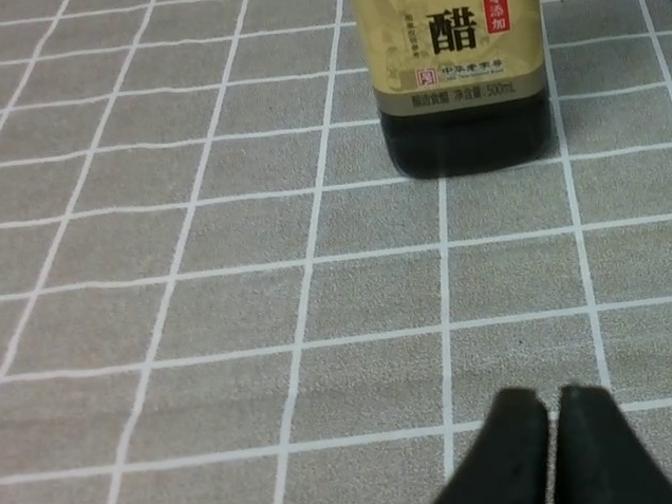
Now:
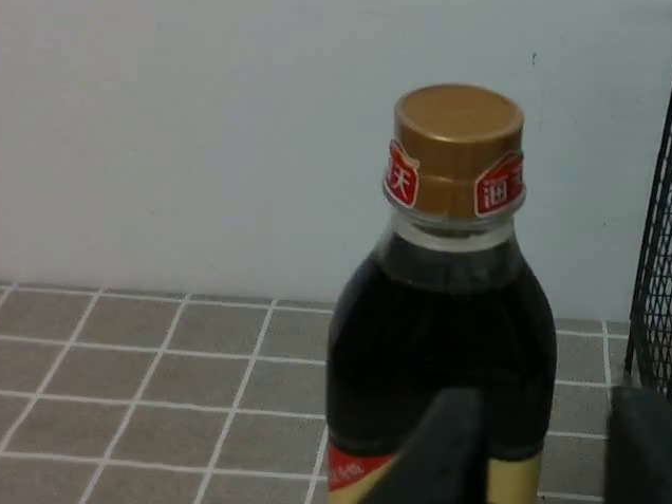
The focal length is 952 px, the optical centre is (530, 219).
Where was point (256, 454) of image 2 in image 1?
[278, 20]
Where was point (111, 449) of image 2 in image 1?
[138, 39]
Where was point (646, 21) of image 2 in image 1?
out of view
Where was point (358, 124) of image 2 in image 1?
out of view
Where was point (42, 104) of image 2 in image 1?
out of view
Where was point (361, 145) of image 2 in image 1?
out of view
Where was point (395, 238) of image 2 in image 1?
out of view
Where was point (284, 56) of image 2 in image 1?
out of view
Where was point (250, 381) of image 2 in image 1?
out of view
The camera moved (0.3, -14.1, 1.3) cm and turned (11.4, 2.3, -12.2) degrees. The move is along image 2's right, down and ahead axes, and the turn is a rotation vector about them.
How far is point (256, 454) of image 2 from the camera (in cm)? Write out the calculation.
Same point in image 1: (278, 20)
Lens distortion: small
Corrected for the turn = (278, 20) rotated by (-11.4, -2.3, 12.2) degrees = (271, 158)
Shift in y = 158 - 454 = -296 px
Pixels from centre = 158 - 219 = -61 px
Depth = (focal length * move down - pixels from centre * move ahead) / shift = (952 * (-14.1) - (-61) * 1.3) / (-296) = (-13423.2 - (-79.3)) / (-296) = -13343.9 / (-296) = 45.1 cm
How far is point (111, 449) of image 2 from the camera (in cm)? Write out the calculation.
Same point in image 1: (138, 39)
Lens distortion: small
Corrected for the turn = (138, 39) rotated by (-11.4, -2.3, 12.2) degrees = (130, 146)
Shift in y = 146 - 449 = -303 px
Pixels from centre = 146 - 219 = -73 px
Depth = (focal length * move down - pixels from centre * move ahead) / shift = (952 * (-14.1) - (-73) * 1.3) / (-303) = (-13423.2 - (-94.9)) / (-303) = -13328.3 / (-303) = 44.0 cm
